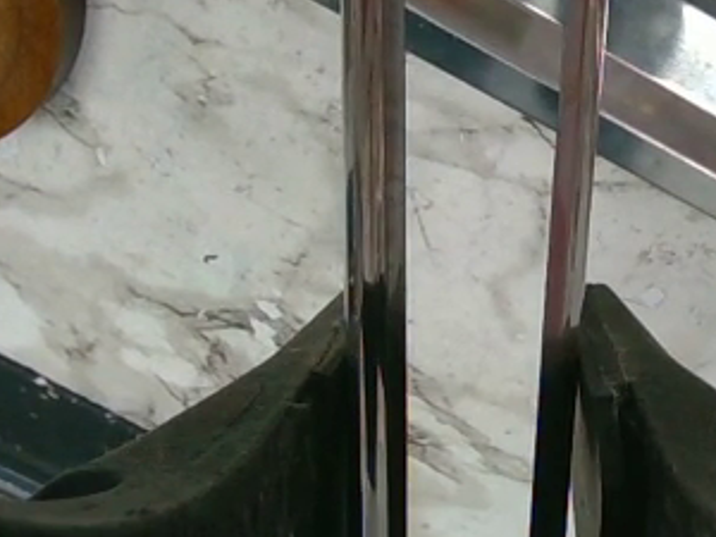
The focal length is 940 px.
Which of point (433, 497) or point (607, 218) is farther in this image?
point (433, 497)

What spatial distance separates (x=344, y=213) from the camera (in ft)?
0.882

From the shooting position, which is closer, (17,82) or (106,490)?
(106,490)

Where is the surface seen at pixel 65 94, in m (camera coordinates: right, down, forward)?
(-0.078, -0.048, 0.268)

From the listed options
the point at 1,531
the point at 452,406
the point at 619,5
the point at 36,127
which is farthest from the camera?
the point at 452,406

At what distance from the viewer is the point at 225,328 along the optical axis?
0.312 m

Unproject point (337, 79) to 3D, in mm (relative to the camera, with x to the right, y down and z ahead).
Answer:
(-5, -48, 241)

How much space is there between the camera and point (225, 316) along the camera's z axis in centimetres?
30.8

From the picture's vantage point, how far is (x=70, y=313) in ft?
1.073

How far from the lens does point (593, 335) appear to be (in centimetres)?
11.2

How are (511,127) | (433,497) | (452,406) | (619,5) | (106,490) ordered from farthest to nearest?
(433,497) > (452,406) > (511,127) > (619,5) > (106,490)

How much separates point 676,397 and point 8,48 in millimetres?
209

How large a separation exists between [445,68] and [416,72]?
0.53 inches

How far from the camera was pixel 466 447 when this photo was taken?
0.320 metres

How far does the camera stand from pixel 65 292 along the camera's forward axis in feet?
1.051

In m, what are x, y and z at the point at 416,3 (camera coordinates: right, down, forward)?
(0.014, -0.062, 0.216)

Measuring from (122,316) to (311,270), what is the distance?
0.233 feet

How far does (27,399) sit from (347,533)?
0.279 m

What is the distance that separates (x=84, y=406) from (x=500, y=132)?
0.640 ft

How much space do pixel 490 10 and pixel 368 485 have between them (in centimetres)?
13.0

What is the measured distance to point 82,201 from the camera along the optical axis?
0.960 feet

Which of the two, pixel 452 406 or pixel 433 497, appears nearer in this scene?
pixel 452 406

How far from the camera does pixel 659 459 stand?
7.6 cm
